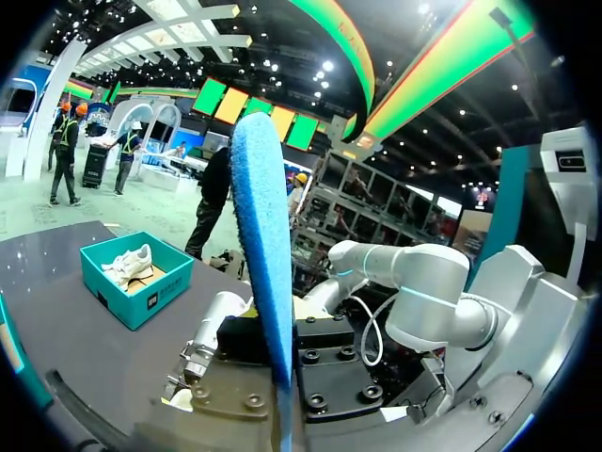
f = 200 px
The depth of the spot at (403, 254) is 0.34m.
The estimated distance from the spot at (452, 300) to the spot at (148, 348) is 0.71m.
From the viewpoint of this photo, the spot at (164, 193) is 4.11m away.
From the viewpoint of this photo, the spot at (452, 300) is 0.22m away.
Between the spot at (148, 348) and the spot at (416, 216), the one lying at greater depth is the spot at (416, 216).
The picture puts the spot at (414, 94) at a depth of 2.80m.
From the spot at (414, 94) to the spot at (167, 126) it is 6.06m.
The scene depth at the spot at (167, 126) is 4.20m.
